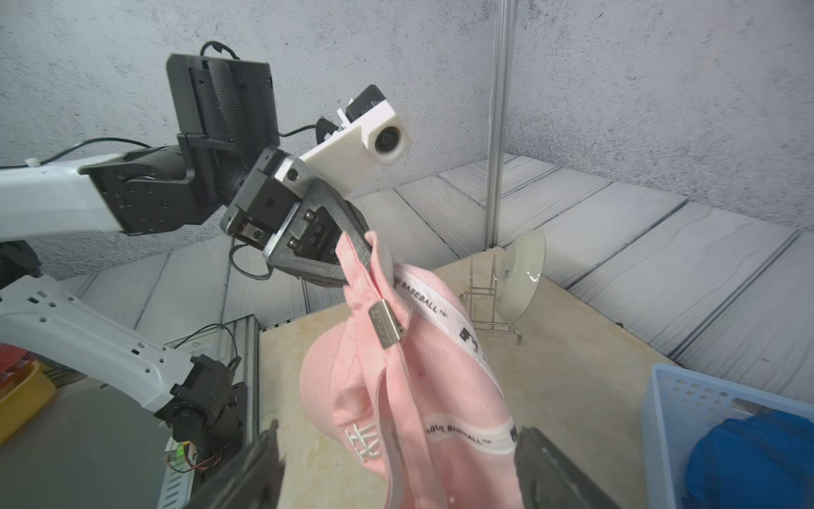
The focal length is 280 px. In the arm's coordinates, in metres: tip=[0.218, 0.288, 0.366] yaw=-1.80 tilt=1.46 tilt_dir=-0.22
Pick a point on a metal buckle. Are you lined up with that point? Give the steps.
Metal buckle: pixel (386, 324)
Going straight down, the gripper lands: below the image
Offset right in the image ~ -0.010 m
Offset up in the image ~ 0.060 m
Image right, in the arm's axes = (cos(yaw), sin(yaw)) = (cos(-1.80), sin(-1.80)) = (-0.227, -0.974)
Image up, in the arm's axes = (-sin(yaw), cos(yaw)) = (0.974, -0.227)
Move = offset right * image right + offset up * image up = -0.010 * (-0.227, -0.974) + 0.060 * (0.974, -0.227) = (0.061, -0.004) m
Goal = tip + move = (0.218, 0.288) + (0.061, -0.004) = (0.279, 0.284) m
Distance to move = sqrt(0.061**2 + (-0.004)**2) = 0.061 m
Lined up (within 0.02 m)? 0.061 >= 0.02, so no
